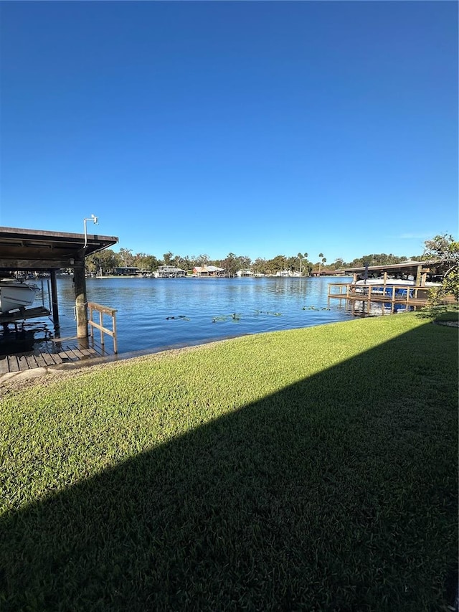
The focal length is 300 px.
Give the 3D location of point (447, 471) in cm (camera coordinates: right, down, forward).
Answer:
(190, 144, 265)

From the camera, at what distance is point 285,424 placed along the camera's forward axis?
352 cm

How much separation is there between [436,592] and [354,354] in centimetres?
551

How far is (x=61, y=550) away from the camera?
1930 millimetres

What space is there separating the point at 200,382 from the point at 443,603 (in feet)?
12.9

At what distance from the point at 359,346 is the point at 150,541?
698 cm

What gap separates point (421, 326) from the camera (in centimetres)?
1055

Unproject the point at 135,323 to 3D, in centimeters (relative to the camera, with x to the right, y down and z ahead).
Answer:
(-520, 99, 1677)

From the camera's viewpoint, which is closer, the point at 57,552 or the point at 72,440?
the point at 57,552

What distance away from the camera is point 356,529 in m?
2.05

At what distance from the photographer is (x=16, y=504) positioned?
7.71ft

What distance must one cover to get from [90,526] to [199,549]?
0.80 m

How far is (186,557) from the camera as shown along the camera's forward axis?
186 cm

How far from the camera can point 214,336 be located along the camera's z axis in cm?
1317

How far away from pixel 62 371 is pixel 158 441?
465cm

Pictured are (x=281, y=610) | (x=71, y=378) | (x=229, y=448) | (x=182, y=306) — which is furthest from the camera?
(x=182, y=306)

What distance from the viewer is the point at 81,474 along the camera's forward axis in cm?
269

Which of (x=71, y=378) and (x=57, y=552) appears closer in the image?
(x=57, y=552)

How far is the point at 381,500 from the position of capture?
230 cm

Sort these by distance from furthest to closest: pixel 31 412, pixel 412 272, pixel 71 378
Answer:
pixel 412 272 → pixel 71 378 → pixel 31 412

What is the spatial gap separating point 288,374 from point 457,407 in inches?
95.5

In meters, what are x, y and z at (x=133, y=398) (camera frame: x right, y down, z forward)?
(-1.41, 1.35, 4.45)

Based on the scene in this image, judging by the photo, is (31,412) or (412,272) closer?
(31,412)
